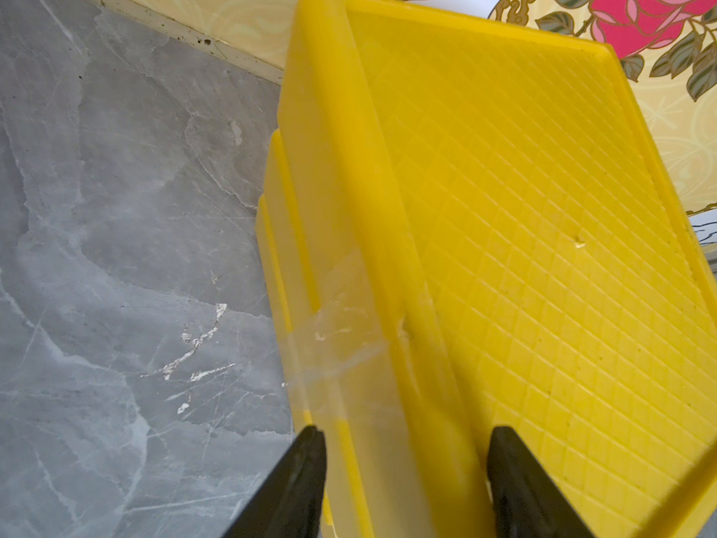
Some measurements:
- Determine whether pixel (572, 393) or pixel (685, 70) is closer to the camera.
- pixel (572, 393)
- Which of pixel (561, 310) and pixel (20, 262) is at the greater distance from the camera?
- pixel (20, 262)
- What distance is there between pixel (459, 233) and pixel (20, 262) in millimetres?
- 297 mm
